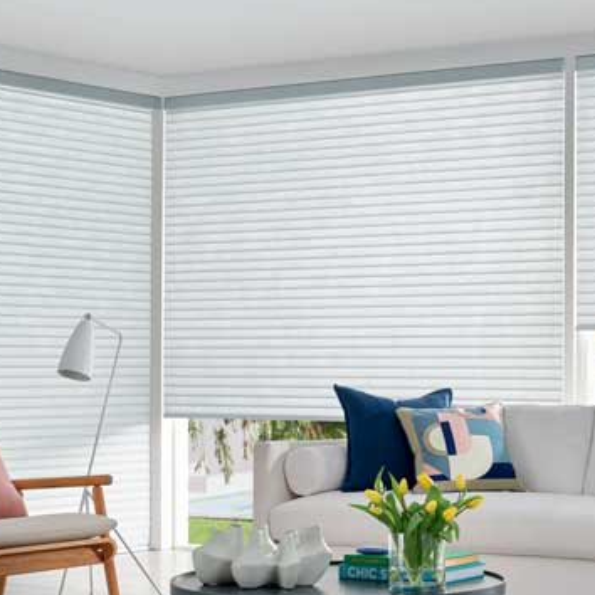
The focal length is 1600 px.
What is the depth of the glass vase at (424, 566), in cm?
452.7
